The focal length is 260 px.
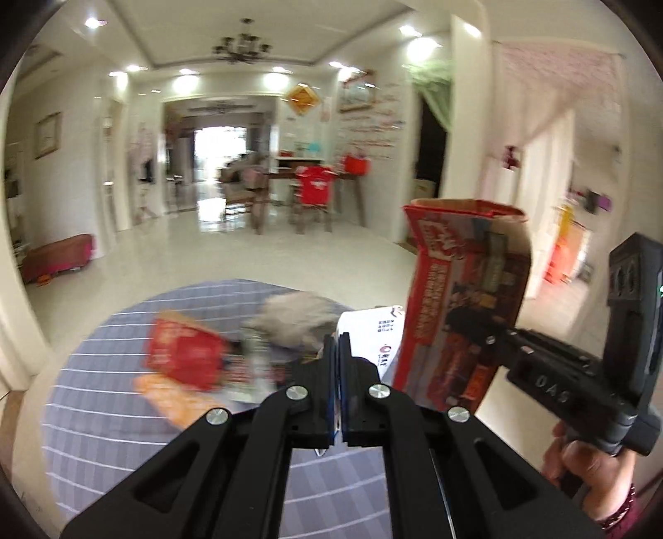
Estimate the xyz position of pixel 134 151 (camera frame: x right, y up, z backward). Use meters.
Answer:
(-3.083, 1.962, -2.673)

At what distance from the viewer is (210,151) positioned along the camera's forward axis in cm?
406.3

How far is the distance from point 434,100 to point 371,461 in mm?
2698

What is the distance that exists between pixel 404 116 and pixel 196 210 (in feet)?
11.566

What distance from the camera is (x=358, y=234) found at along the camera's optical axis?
3.075 m

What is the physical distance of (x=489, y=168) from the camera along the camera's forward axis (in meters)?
1.306

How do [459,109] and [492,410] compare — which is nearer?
[492,410]

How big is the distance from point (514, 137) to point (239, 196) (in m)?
2.827

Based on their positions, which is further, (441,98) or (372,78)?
(372,78)

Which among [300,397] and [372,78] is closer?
[300,397]

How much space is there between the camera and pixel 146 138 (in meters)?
2.702

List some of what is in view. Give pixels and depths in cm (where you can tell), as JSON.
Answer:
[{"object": "orange wrapper", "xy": [174, 398], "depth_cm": 20.9}, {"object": "red packet", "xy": [182, 353], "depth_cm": 23.2}, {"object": "grey checked cloth", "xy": [124, 415]}, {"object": "low red bench", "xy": [54, 257]}]

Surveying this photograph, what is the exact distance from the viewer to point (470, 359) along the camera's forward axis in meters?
0.149

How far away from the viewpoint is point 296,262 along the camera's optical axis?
2228 mm

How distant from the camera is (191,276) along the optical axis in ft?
6.161

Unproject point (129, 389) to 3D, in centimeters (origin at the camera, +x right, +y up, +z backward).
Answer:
(-25.8, -14.0, -22.3)

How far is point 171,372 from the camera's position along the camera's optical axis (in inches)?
8.82

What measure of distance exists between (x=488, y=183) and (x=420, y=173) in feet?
4.646
